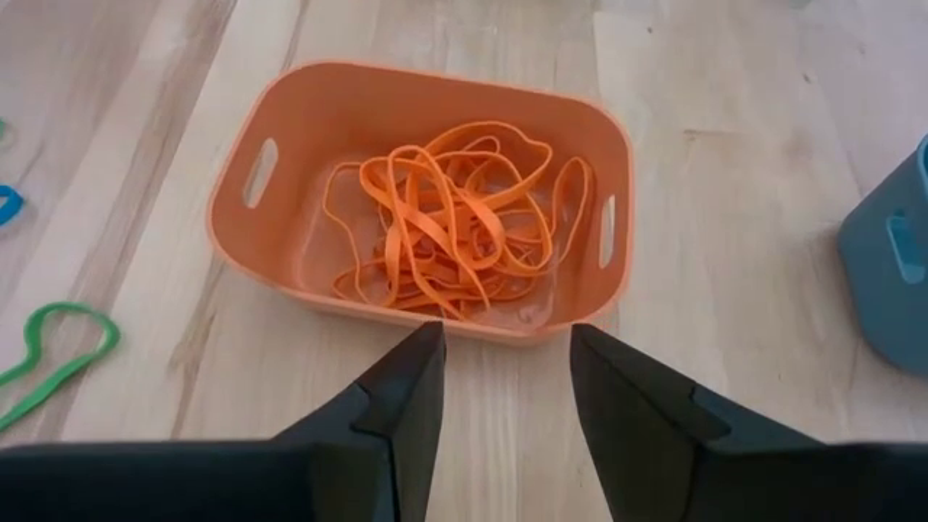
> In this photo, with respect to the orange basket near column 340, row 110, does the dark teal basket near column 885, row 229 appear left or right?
right
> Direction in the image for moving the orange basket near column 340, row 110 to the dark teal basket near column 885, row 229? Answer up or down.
down
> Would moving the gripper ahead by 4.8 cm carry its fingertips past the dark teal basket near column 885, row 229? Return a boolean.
false
